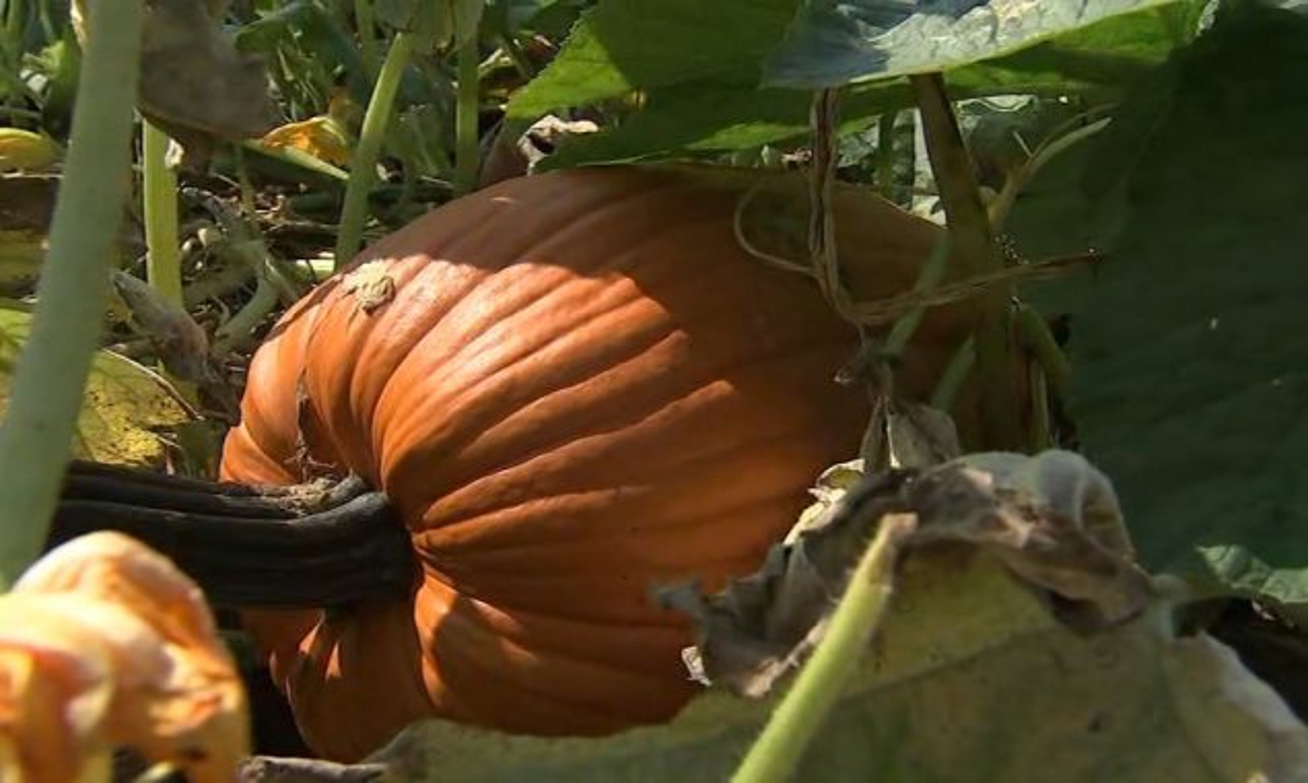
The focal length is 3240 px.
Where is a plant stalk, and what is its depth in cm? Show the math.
Location: (973, 260)
Edges: (932, 75), (1014, 450)
Size in the image = √((1014 − 932)² + (450 − 75)²) = 384 px
Physical size ≈ 15.6 cm
Distance = focal length × physical size ÷ size in the image = 3240 × 15.6 ÷ 384 = 131.6 cm
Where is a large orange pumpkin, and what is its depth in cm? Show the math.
Location: (563, 441)
Edges: (272, 664), (878, 200)
Size in the image = √((878 − 272)² + (664 − 200)²) = 763 px
Physical size ≈ 31.1 cm
Distance = focal length × physical size ÷ size in the image = 3240 × 31.1 ÷ 763 = 132.1 cm
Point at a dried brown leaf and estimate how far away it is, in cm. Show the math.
Location: (948, 509)
Edges: (672, 604), (1117, 505)
Size in the image = √((1117 − 672)² + (604 − 505)²) = 456 px
Physical size ≈ 14.6 cm
Distance = focal length × physical size ÷ size in the image = 3240 × 14.6 ÷ 456 = 103.7 cm
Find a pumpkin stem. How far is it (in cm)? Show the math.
Location: (248, 532)
Edges: (62, 499), (408, 565)
Size in the image = √((408 − 62)² + (565 − 499)²) = 352 px
Physical size ≈ 14.4 cm
Distance = focal length × physical size ÷ size in the image = 3240 × 14.4 ÷ 352 = 132.5 cm
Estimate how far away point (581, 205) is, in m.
1.381
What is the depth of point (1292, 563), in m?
1.154
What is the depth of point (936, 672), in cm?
113.1
